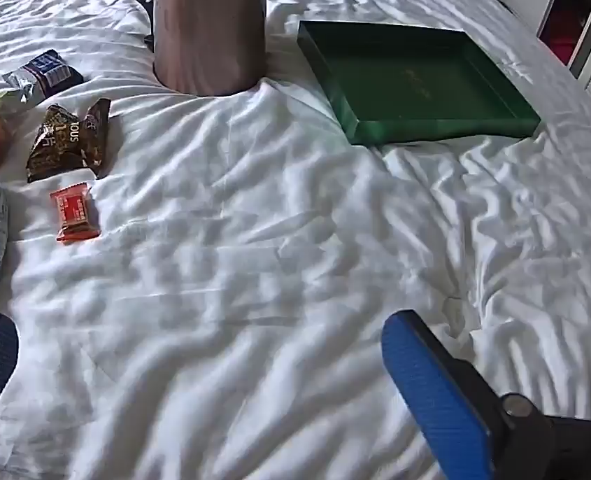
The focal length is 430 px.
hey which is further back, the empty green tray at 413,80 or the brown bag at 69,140 the empty green tray
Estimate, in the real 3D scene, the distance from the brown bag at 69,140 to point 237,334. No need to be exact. about 0.24 m
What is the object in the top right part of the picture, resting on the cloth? A green tray.
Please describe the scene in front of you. A wrinkled white cloth covers the surface, with a green tray and a brownish cylindrical object towards the back. Several small wrapped packets lie on the left, including a brown one and a red one. Part of a blue and black gripper shows at the lower right.
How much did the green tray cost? Can't tell from the photo.
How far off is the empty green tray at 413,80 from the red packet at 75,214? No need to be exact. about 0.46 m
